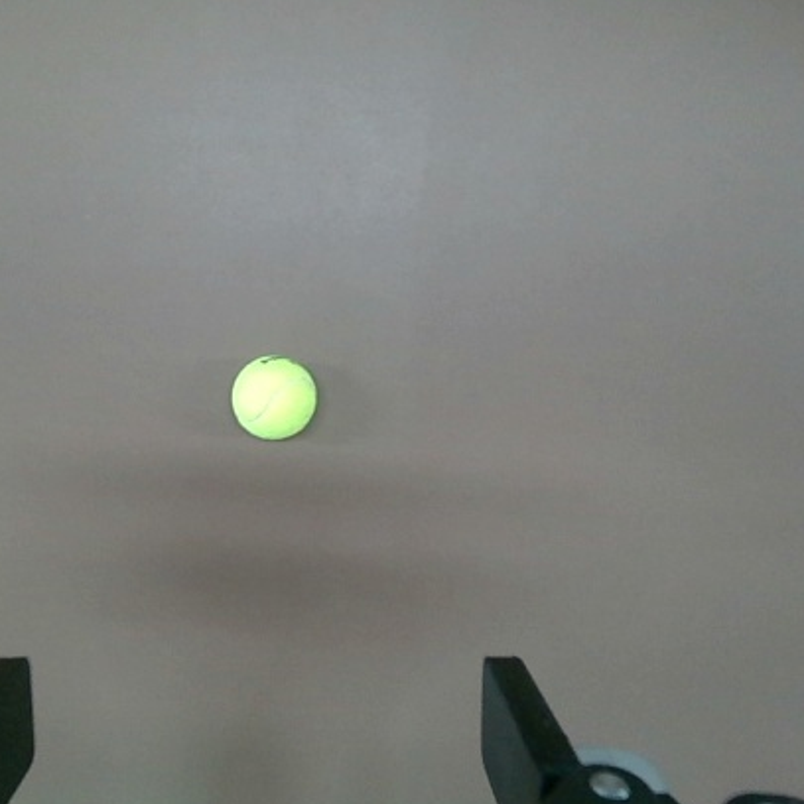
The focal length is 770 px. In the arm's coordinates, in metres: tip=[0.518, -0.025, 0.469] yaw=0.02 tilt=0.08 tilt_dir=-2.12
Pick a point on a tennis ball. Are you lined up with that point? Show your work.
Tennis ball: pixel (272, 391)
Going straight down, the gripper lands at: (320, 367)
Error right in the picture ~ -0.035 m
Error up in the picture ~ -0.012 m
Picture right, in the arm's axes = (cos(yaw), sin(yaw)) = (cos(0.02), sin(0.02)) = (1.000, 0.020)
Picture up, in the arm's axes = (-sin(yaw), cos(yaw)) = (-0.020, 1.000)
Move = error right * picture right + error up * picture up = -0.035 * (1.000, 0.020) + (-0.012) * (-0.020, 1.000) = (-0.035, -0.013) m
Goal = tip + move = (0.518, -0.025) + (-0.035, -0.013) = (0.483, -0.038) m
Distance to move = sqrt((-0.035)**2 + (-0.013)**2) = 0.037 m
Lined up (within 0.02 m)? 0.037 >= 0.02, so no
